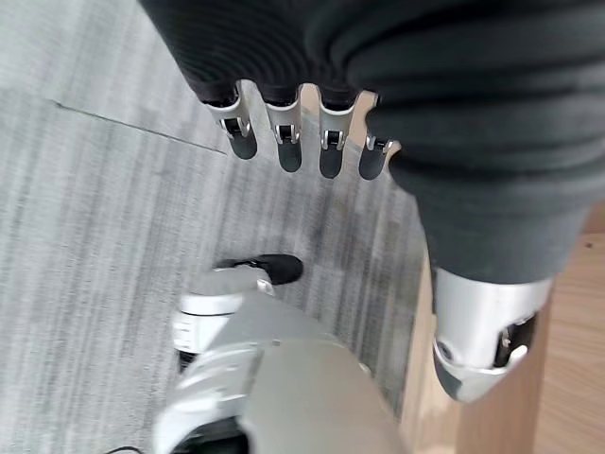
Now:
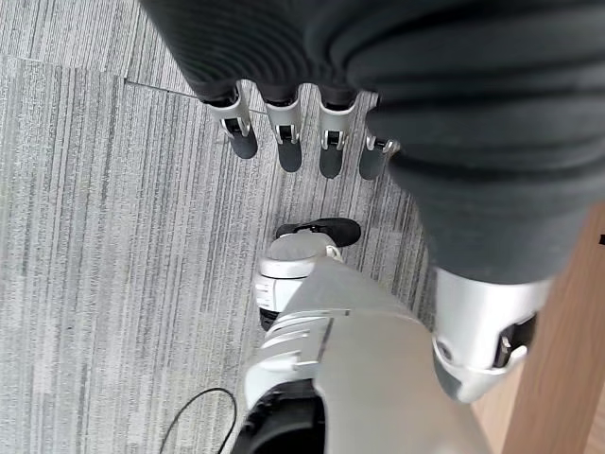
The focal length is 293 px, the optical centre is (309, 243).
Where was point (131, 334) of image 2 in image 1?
[33, 384]
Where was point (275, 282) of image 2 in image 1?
[198, 319]
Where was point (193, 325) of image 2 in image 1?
[110, 373]
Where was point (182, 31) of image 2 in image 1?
on the gripper
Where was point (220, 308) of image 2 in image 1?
[144, 353]
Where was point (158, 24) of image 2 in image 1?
on the gripper
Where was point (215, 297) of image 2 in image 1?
[139, 339]
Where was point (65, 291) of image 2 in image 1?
out of view
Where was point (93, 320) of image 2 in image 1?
out of view
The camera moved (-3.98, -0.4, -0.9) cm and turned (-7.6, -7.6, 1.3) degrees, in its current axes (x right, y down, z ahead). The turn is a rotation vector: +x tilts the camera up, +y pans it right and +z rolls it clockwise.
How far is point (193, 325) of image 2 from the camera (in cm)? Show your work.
Match in image 1: (110, 373)
Lens distortion: small
Without the rotation = (110, 373) rotated by (7.6, 7.6, -1.3) degrees = (172, 325)
Shift in x = 172 - 193 = -21 px
Pixels from centre = 172 - 309 = -137 px
Depth = (focal length · move right - pixels from centre · move ahead) / shift = (293 · (-3.98) - (-137) · (-0.9)) / (-21) = (-1166.14 - 123.3) / (-21) = -1289.44 / (-21) = 61.4 cm
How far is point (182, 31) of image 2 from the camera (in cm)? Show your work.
Match in image 1: it moves with the camera, so can't triangulate
Depth by eye ≈ 7.5 cm
